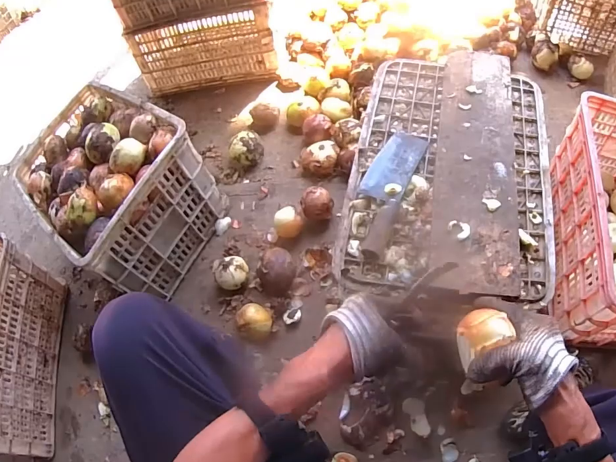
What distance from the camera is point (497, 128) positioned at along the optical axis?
639 millimetres

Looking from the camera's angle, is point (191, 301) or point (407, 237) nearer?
point (407, 237)

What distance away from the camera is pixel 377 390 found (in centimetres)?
74.1

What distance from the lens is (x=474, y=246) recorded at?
0.55 m

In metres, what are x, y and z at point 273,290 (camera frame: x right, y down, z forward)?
(-0.076, 0.124, 0.863)

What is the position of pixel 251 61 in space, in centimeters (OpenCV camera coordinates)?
(-19.0, -48.8, 112.9)

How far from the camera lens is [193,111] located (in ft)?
3.89

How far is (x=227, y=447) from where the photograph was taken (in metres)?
0.32

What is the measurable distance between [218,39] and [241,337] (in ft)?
2.65

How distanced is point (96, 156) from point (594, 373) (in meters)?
1.14

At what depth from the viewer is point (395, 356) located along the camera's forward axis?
0.38m

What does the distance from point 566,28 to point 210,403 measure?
4.638ft

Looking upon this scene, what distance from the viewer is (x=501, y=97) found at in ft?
2.20

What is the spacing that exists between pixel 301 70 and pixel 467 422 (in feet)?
3.27

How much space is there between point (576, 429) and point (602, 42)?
1.32 m

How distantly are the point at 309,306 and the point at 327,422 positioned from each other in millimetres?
248

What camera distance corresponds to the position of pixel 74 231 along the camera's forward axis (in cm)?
71.3

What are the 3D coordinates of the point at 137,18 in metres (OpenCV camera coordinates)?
(-0.520, -0.570, 0.965)

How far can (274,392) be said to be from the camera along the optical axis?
363 mm
